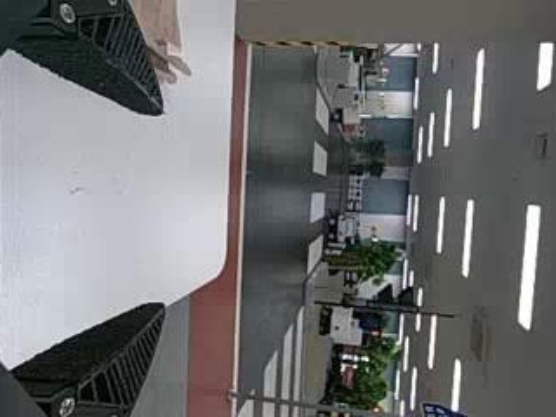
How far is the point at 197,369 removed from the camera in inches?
101.57

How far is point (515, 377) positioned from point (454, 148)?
16.087ft

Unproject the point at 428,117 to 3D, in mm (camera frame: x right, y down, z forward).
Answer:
(4523, -2741, 10910)

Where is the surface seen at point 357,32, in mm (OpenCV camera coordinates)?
(554, -1226, 2565)

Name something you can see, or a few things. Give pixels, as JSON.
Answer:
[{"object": "brown towel", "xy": [167, 40]}]

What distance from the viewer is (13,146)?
0.26 m

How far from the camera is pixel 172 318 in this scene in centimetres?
219.4

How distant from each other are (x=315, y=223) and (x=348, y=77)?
2.91 meters

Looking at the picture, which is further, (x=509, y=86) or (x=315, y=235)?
(x=315, y=235)

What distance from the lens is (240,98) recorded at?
9.867ft

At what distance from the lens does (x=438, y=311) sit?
806.0 cm

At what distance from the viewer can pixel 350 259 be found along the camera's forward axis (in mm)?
8943

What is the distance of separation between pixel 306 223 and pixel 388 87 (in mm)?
7521

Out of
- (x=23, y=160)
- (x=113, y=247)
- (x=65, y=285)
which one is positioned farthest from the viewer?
(x=113, y=247)

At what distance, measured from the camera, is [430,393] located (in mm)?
8172

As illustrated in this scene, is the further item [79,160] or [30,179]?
[79,160]

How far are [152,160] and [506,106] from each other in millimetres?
5343

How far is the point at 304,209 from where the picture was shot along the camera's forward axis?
241.54 inches
